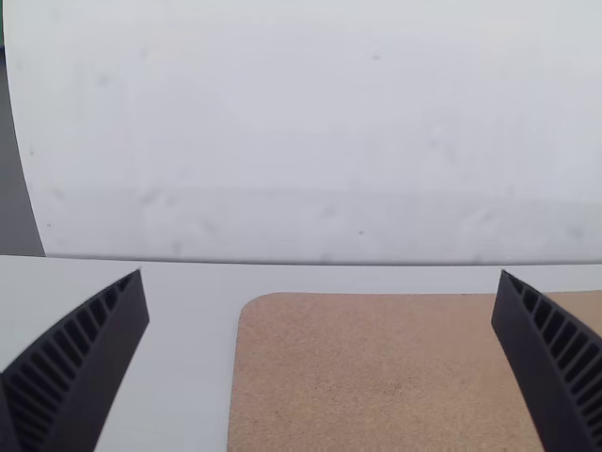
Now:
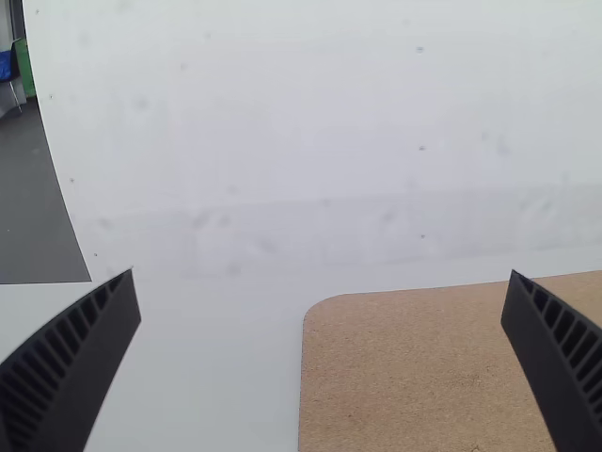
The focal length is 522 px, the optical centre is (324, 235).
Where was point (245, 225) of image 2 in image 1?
[191, 207]
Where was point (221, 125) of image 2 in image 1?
[178, 110]
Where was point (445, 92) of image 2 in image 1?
[399, 100]
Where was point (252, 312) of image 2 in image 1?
[192, 301]
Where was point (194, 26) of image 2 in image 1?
[163, 13]
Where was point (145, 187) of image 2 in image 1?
[99, 163]
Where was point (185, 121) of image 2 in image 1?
[144, 103]
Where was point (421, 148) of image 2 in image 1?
[369, 150]
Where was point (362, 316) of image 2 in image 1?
[295, 316]
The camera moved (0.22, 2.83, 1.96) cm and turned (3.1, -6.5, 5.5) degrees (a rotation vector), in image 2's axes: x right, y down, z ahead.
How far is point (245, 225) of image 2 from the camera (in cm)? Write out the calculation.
In image 1: (191, 207)
Lens distortion: small
With the camera's turn undone = (191, 207) rotated by (-3.1, 6.5, -5.5) degrees = (252, 245)
Parallax in y = 245 - 225 = 20 px
Pixels from centre = 245 - 235 = 10 px
Depth = (focal length * move down - pixels from centre * move ahead) / parallax = (522 * 2.83 - 10 * 1.96) / 20 = (1477.26 - 19.6) / 20 = 1457.66 / 20 = 72.9 cm
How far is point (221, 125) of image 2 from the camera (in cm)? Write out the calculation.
In image 1: (178, 110)
Lens distortion: too large to triangulate
Estimated depth ≈ 63.2 cm
